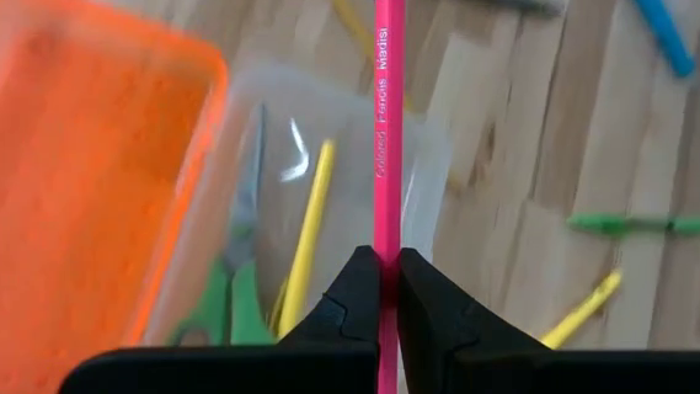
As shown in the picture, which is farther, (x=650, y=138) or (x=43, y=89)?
(x=650, y=138)

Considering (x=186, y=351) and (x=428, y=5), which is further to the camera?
(x=428, y=5)

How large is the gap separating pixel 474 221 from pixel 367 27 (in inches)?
6.06

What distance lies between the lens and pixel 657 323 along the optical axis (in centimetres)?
30.1

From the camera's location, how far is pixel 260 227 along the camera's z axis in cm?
23.5

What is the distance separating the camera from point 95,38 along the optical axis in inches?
8.94

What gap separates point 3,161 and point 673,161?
1.541 feet

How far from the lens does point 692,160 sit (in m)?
0.330

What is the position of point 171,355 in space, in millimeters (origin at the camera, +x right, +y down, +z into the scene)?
(-16, 14, 35)

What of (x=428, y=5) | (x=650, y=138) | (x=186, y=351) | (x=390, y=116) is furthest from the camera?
(x=650, y=138)

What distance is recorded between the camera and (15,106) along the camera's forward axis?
219mm

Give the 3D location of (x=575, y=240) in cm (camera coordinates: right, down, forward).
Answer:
(16.9, 3.3, 29.4)

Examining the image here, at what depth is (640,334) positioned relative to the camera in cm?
29.6

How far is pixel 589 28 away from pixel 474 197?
183mm

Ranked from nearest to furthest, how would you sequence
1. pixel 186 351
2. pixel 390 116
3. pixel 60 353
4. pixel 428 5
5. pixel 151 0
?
pixel 186 351 < pixel 390 116 < pixel 60 353 < pixel 151 0 < pixel 428 5

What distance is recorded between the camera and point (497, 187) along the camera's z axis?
0.284 meters

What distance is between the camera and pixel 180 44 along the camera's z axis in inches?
8.60

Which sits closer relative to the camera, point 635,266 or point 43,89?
point 43,89

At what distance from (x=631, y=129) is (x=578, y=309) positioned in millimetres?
156

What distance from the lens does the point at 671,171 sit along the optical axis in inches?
12.73

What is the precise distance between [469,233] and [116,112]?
0.767 feet

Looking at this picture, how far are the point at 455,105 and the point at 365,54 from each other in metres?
0.073

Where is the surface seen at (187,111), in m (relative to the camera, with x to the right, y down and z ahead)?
(-0.097, -0.051, 0.240)
